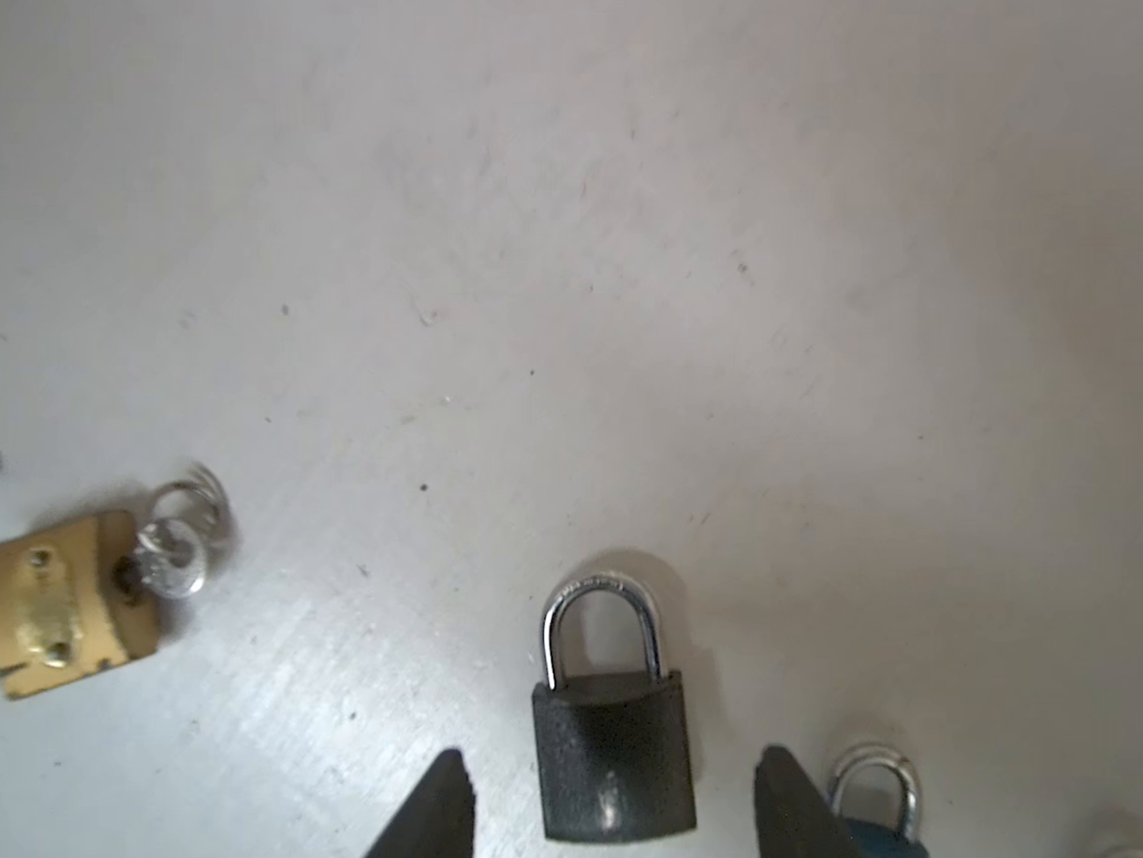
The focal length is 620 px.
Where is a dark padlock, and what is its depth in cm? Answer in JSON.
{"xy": [609, 723], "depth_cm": 12.5}
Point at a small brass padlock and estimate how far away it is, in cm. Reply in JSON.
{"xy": [73, 586], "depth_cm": 12.2}
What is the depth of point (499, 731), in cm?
13.5
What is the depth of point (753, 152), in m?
0.14
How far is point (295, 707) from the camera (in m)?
0.13
